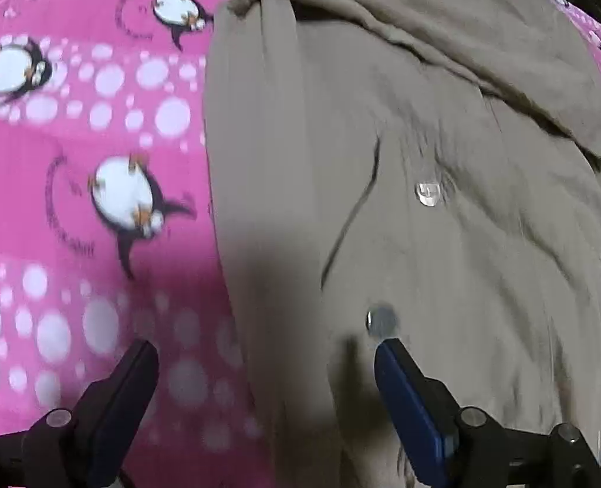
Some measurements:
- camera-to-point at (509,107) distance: 26.5 centimeters.
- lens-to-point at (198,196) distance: 16.5 centimeters.
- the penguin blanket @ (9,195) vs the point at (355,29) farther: The point at (355,29).
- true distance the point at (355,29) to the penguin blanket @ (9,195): 22.9 centimeters.
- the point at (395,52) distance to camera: 21.7 centimeters.
